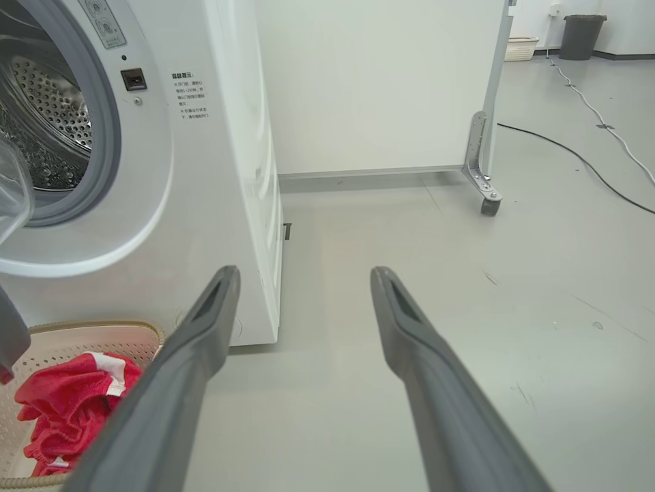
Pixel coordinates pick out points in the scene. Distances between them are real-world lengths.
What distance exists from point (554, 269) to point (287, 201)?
68.5 centimetres

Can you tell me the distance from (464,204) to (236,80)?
2.574 ft

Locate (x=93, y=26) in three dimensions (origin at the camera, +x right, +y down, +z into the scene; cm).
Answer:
(-21.7, -20.4, 28.3)

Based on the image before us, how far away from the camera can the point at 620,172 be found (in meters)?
1.12

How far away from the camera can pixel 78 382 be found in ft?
1.25

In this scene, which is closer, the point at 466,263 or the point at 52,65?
the point at 52,65

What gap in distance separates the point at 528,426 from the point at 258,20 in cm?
92.0

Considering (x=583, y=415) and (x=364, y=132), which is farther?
(x=364, y=132)

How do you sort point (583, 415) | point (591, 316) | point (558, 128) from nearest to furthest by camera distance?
point (583, 415), point (591, 316), point (558, 128)

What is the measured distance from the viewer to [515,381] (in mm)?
559

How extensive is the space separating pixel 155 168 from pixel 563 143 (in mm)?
1454

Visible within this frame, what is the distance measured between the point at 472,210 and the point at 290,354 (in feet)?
2.17

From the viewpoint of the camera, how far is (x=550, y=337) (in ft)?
2.06

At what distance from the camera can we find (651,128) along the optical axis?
1.41 m

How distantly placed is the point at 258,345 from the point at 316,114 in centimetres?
61.6

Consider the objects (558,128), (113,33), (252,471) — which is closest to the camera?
(113,33)

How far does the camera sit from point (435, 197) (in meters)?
1.03

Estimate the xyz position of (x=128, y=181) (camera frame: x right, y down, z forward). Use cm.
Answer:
(-23.9, -7.8, 38.1)

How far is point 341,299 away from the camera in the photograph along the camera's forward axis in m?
0.70

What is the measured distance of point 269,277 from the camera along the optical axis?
0.55 metres

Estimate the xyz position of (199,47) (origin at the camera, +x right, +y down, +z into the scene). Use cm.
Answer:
(-11.6, -18.0, 29.2)

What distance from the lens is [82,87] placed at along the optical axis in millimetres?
309

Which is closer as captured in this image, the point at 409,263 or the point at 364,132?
the point at 409,263
